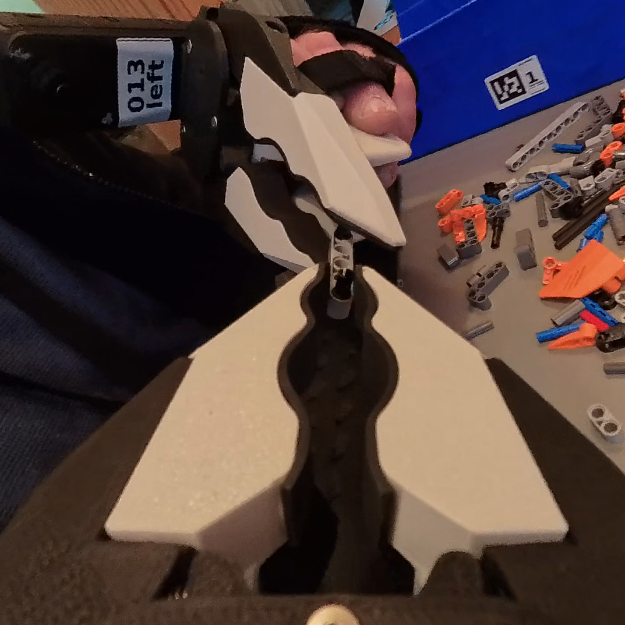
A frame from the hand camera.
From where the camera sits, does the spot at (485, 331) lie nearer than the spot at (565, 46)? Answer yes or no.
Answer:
yes
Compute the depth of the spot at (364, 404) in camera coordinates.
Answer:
The spot at (364, 404) appears at a camera distance of 25.3cm.
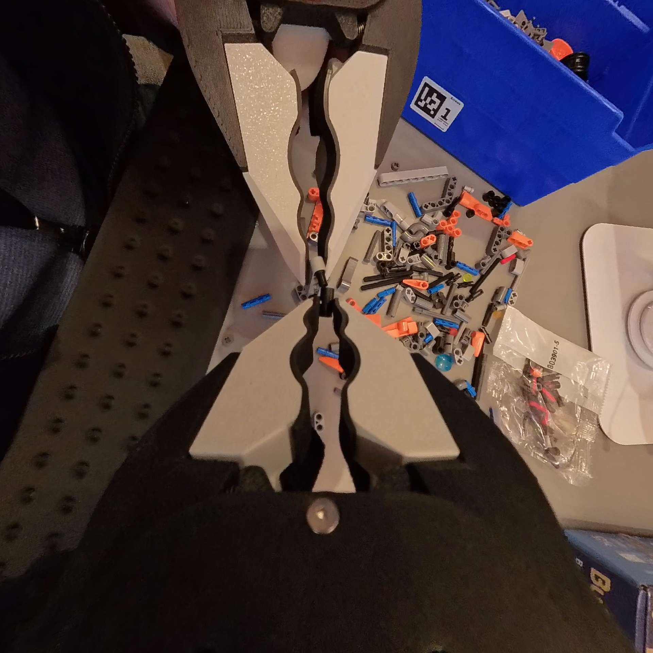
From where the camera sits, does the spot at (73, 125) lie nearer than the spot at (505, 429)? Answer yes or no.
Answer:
yes
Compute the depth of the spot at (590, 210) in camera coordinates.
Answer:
The spot at (590, 210) appears at a camera distance of 29.6cm.
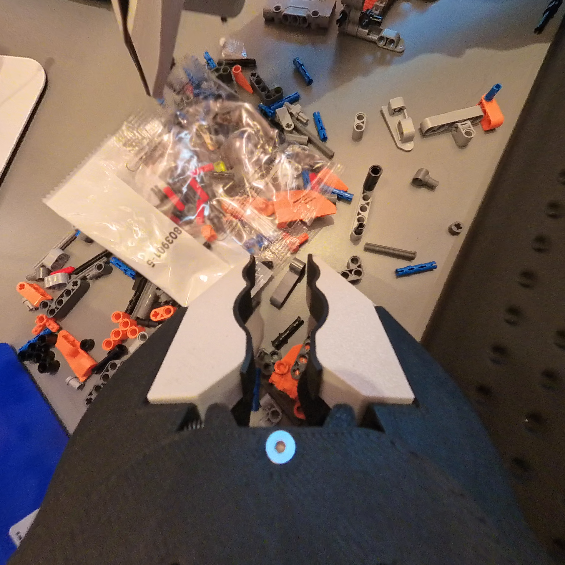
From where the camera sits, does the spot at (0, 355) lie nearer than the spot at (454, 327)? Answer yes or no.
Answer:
no
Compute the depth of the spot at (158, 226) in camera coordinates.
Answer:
The spot at (158, 226) appears at a camera distance of 15.3cm.
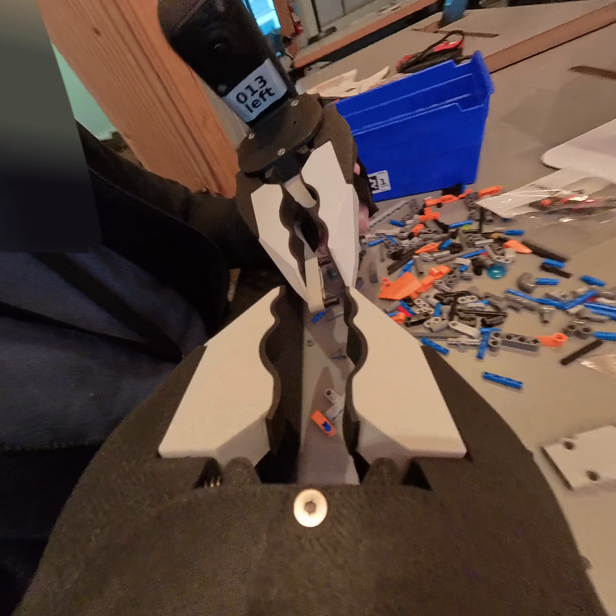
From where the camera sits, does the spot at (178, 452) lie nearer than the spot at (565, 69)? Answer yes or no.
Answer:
yes
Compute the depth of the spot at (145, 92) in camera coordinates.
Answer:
The spot at (145, 92) appears at a camera distance of 59.6cm.
